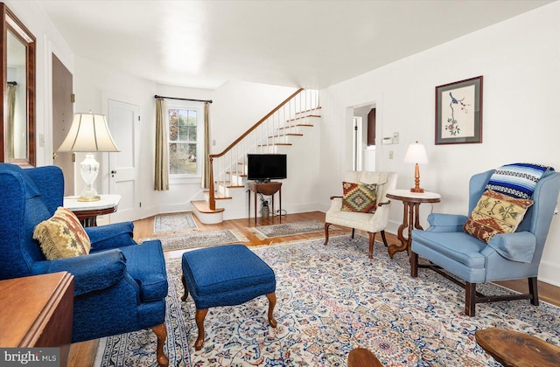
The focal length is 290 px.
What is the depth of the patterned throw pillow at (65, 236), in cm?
147.2
